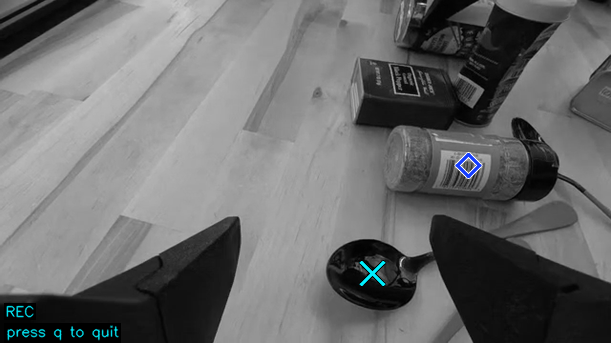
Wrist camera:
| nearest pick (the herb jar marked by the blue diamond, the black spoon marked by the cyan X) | The black spoon. |
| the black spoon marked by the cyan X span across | 37 mm. |
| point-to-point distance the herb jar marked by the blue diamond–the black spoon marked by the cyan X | 95 mm. |
